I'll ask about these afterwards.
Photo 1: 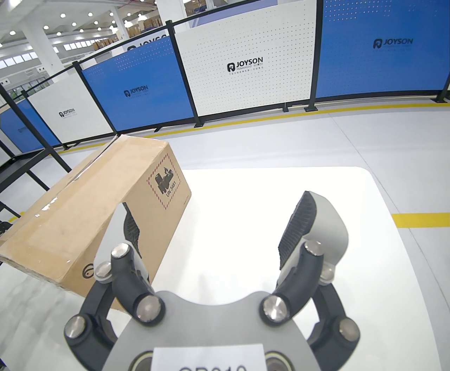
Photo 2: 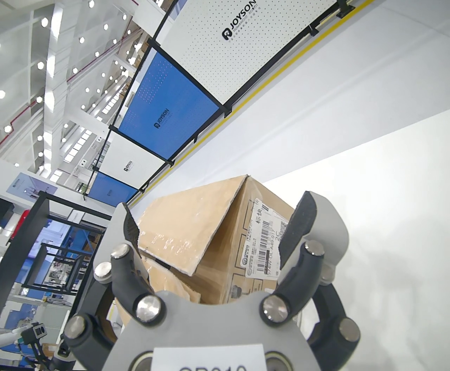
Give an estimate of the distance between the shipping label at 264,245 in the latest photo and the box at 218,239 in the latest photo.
Just about 55 mm.
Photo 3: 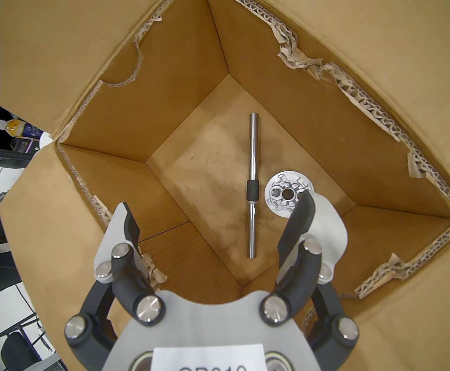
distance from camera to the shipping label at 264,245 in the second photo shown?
Approximately 196 mm.
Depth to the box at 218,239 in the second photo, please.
I'd estimate 189 mm.
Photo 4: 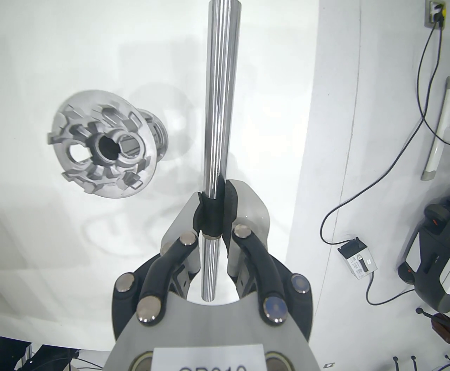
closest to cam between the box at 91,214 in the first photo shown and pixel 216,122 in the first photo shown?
the box at 91,214 in the first photo shown
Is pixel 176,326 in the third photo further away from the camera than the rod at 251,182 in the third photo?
No
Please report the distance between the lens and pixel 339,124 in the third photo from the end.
949 mm or so.
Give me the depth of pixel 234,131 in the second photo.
Roughly 1866 mm.
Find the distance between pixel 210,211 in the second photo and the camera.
198 mm, roughly.
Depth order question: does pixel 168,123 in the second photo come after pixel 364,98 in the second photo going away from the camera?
Yes
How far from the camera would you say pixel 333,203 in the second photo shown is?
Estimated at 262 mm.
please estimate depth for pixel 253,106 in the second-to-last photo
It's about 271 mm away.
